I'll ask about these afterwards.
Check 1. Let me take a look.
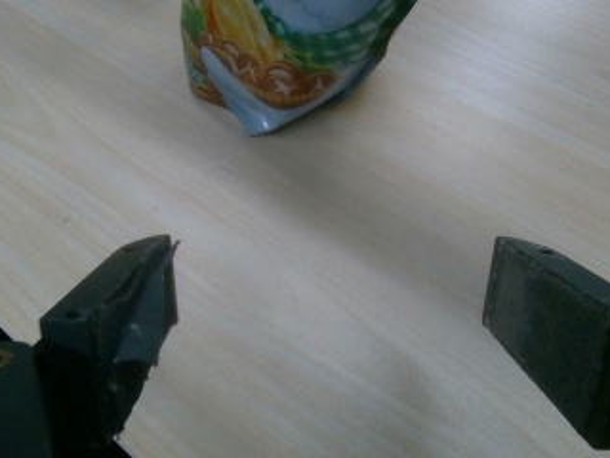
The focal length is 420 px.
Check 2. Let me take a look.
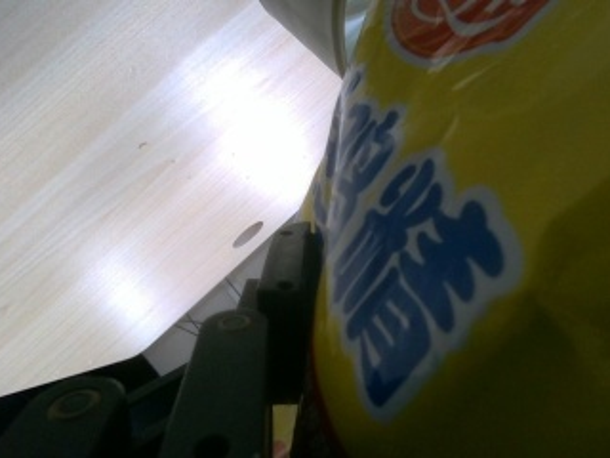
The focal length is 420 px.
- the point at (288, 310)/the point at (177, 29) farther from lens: point at (177, 29)
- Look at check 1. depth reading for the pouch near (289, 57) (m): 0.142
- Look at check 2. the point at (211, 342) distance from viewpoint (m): 0.077
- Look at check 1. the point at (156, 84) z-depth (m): 0.195
